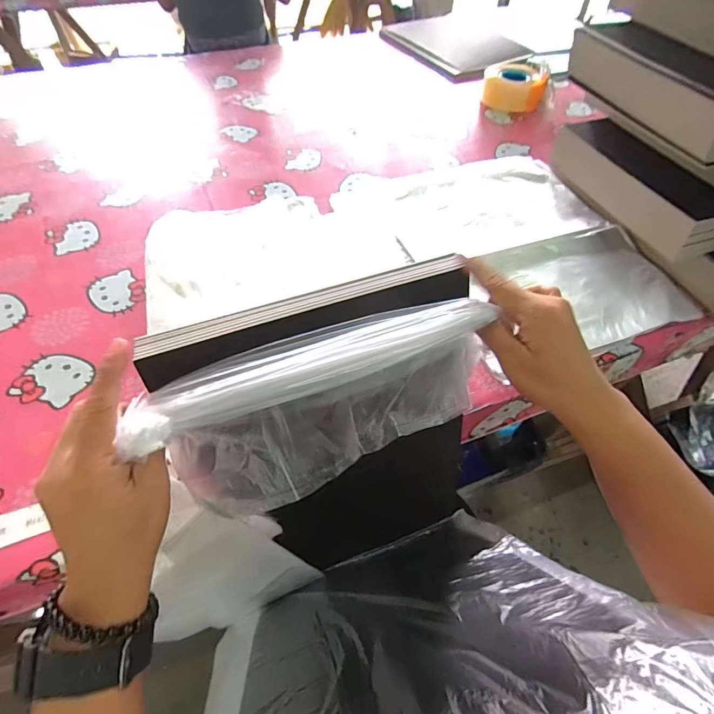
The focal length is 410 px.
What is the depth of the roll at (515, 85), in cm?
90.6
